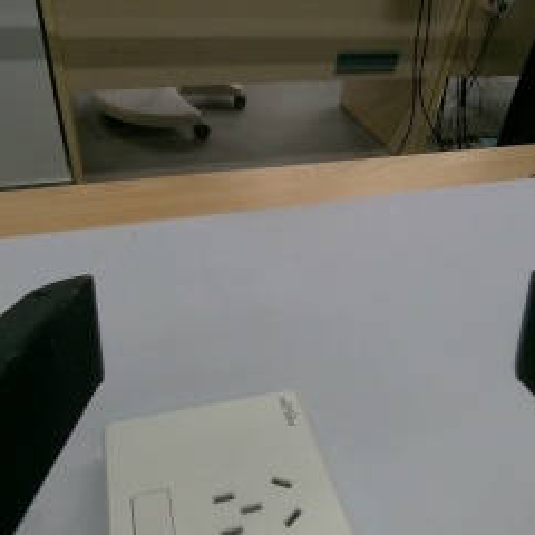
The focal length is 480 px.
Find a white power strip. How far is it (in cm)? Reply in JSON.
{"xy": [224, 473], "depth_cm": 19.0}
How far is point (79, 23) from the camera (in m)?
1.190
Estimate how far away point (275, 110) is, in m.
2.070
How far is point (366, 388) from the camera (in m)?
0.255
